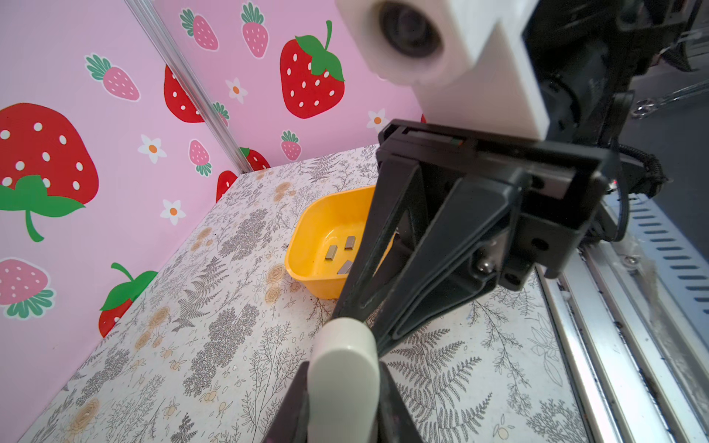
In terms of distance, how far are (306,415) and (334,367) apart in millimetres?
17

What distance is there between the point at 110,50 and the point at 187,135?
0.207 metres

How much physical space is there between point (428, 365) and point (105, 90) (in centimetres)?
78.7

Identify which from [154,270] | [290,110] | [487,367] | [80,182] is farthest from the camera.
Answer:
[290,110]

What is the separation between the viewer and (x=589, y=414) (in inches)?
7.71

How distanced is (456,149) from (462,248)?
4.4 centimetres

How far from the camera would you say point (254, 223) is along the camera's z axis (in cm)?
56.9

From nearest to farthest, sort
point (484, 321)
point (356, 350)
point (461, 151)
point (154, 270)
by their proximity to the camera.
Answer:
point (356, 350)
point (461, 151)
point (484, 321)
point (154, 270)

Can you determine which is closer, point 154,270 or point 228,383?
point 228,383

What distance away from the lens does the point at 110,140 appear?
1.762ft

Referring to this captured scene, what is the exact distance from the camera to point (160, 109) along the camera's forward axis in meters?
0.637

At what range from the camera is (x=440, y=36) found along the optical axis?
65 millimetres

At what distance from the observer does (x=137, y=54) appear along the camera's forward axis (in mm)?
599

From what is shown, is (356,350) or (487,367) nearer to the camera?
(356,350)

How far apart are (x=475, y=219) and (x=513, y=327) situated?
0.226 meters

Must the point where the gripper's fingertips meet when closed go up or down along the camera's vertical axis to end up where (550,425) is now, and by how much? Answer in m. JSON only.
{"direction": "down", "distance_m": 0.095}

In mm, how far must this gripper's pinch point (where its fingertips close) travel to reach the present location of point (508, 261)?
94

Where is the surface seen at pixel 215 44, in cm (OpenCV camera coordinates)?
(-32.6, -44.3, 62.5)

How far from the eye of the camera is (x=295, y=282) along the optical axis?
0.401 metres

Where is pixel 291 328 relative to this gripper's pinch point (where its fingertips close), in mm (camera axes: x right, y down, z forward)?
(-73, 74, 250)

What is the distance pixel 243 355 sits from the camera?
341mm

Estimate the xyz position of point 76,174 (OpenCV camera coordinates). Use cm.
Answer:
(-52.6, -10.7, 48.5)

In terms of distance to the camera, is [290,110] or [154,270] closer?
[154,270]

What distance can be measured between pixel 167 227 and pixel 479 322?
0.704 metres

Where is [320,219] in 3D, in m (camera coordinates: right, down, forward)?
(-0.041, -0.020, 0.426)

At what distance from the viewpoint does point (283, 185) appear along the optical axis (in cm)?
65.5

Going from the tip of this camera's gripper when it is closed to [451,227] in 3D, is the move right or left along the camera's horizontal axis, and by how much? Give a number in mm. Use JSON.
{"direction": "right", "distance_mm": 42}
